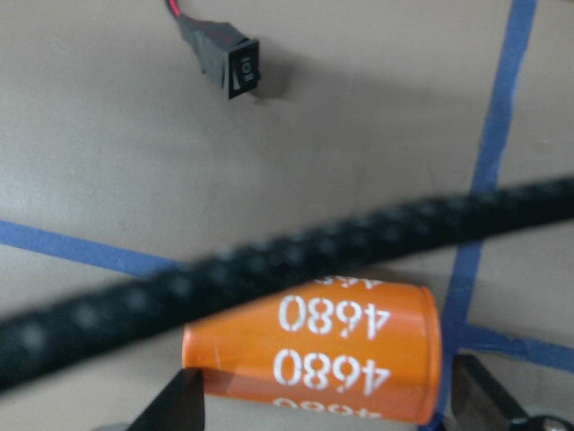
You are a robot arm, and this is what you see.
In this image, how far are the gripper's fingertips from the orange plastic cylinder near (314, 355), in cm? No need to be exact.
3 cm
